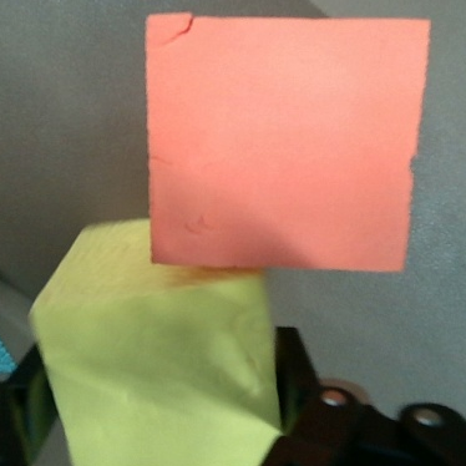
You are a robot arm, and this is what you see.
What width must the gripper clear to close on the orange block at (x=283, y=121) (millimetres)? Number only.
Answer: 61
